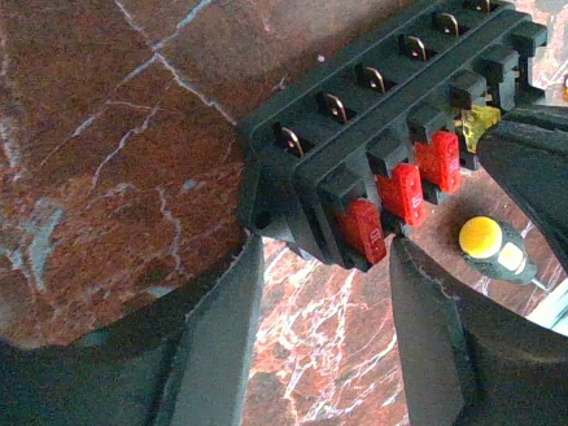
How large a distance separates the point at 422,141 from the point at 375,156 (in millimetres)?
16

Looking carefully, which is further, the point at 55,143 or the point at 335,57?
the point at 335,57

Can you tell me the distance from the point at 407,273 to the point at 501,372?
6.1cm

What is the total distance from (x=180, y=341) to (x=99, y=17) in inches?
2.56

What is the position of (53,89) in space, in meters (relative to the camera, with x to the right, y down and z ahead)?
(-0.045, -0.024, 0.102)

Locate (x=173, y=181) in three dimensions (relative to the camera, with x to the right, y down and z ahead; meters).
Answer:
(-0.027, -0.008, 0.127)

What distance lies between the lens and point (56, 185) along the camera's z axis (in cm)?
11.0

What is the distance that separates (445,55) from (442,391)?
3.77 inches

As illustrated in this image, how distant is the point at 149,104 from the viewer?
11.4 cm

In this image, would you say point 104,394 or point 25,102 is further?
point 25,102

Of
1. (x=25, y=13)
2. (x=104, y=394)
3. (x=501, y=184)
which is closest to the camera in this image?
(x=104, y=394)

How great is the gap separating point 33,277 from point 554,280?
32.9 cm

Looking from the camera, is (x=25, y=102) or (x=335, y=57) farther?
(x=335, y=57)

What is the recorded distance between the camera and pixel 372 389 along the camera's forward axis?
23.9cm

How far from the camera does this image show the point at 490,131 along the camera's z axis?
0.407ft

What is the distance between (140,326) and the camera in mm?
86

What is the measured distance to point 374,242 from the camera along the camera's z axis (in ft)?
0.41

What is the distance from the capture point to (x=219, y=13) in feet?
0.37

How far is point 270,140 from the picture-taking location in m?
0.13

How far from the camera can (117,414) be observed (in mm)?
55

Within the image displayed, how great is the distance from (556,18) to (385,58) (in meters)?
0.11

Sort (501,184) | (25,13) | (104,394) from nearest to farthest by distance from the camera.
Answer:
(104,394) → (25,13) → (501,184)

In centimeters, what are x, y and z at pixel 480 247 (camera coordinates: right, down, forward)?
(8.1, 1.4, 20.3)
